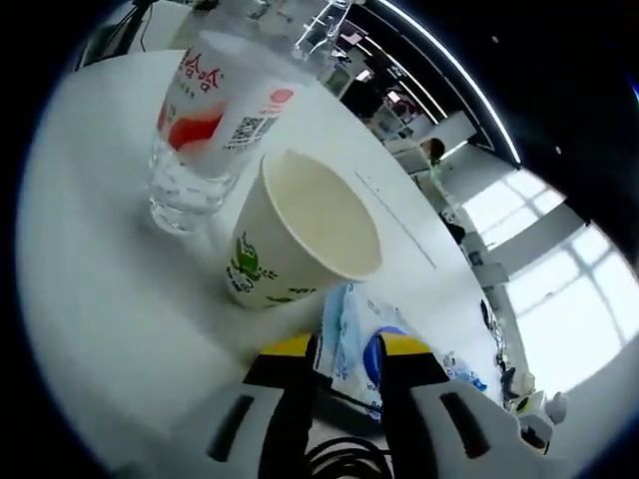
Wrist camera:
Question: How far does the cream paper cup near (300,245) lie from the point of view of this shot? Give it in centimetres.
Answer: 7.1 cm

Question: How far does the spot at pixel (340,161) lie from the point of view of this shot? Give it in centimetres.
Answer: 37.5 cm

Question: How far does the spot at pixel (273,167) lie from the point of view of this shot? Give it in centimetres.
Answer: 8.9 cm

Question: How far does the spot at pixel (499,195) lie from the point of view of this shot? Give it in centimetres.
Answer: 320.9 cm

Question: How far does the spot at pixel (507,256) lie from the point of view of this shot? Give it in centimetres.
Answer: 228.6 cm

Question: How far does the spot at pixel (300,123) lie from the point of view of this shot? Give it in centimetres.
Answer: 34.1 cm

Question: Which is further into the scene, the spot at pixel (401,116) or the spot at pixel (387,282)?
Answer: The spot at pixel (401,116)

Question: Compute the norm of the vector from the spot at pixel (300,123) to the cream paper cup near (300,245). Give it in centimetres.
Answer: 36.0 cm

